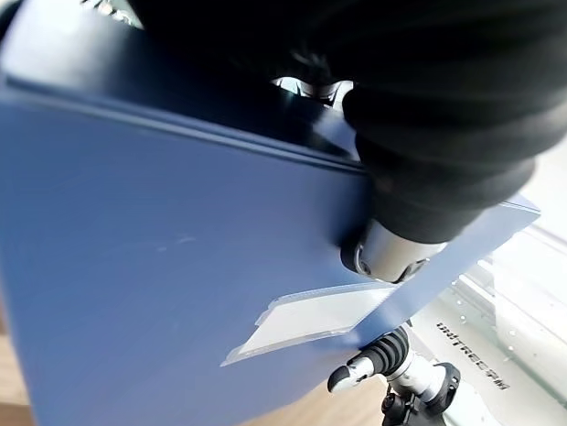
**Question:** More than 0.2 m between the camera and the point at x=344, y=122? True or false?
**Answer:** false

